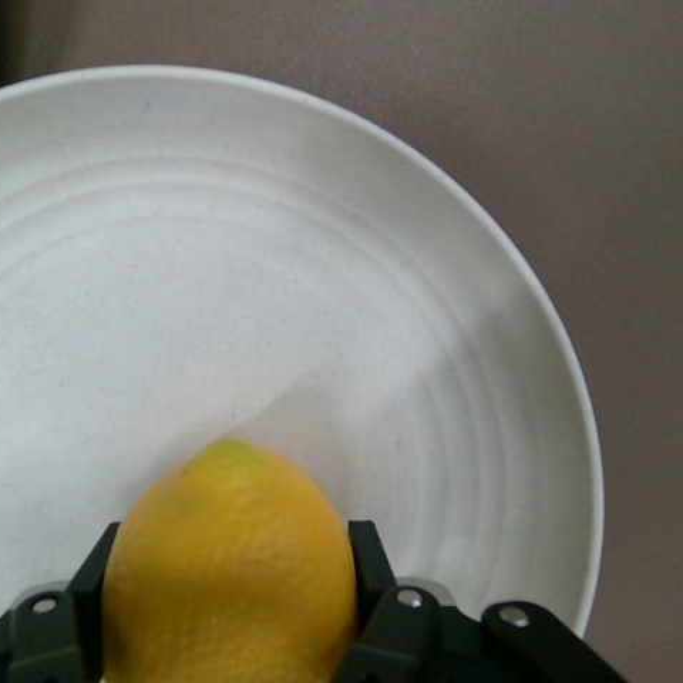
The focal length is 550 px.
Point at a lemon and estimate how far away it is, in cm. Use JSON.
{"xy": [228, 579], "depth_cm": 10.9}
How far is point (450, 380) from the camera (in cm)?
14.8
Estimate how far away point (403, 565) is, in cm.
16.0
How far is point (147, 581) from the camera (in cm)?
11.2
